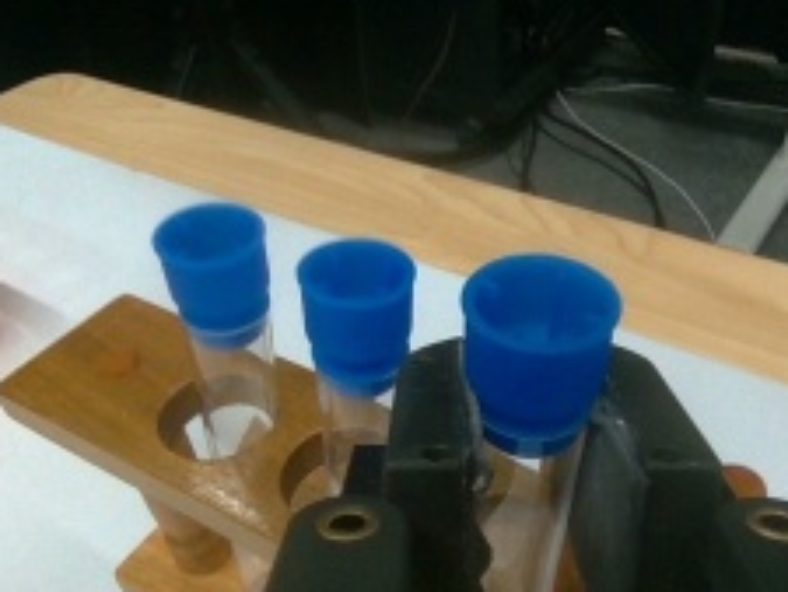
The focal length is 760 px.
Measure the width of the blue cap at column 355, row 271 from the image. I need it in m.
Roughly 0.014m.

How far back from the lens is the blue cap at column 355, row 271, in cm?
Somewhere near 10.9cm.

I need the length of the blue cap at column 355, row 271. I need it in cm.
2.2cm.

